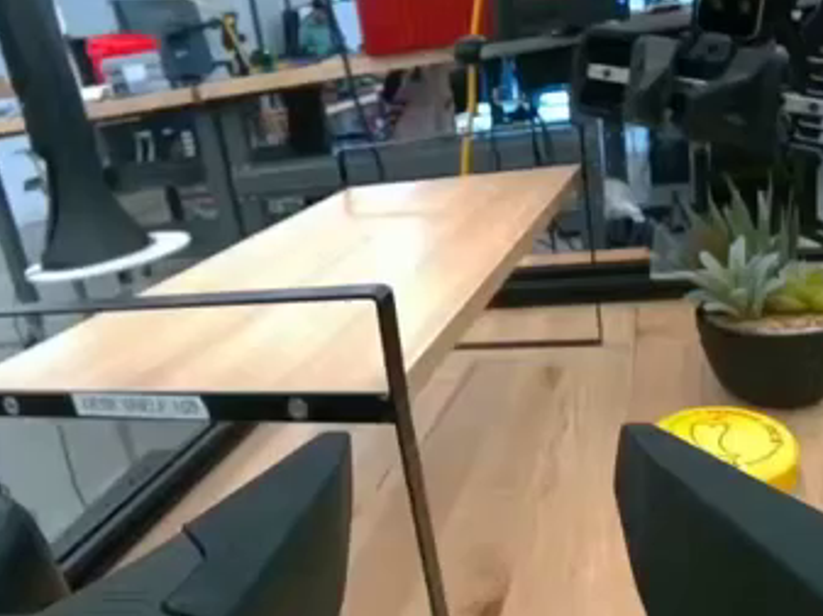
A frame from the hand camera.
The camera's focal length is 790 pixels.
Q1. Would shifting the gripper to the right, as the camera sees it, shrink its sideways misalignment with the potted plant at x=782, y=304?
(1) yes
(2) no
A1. 1

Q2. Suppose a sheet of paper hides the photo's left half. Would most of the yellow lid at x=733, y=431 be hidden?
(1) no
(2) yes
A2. 1

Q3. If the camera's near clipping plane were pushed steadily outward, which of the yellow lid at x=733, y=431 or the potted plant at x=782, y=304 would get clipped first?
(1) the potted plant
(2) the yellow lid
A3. 2

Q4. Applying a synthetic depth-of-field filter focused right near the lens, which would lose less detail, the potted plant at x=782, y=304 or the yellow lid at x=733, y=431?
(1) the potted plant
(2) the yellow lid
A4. 2

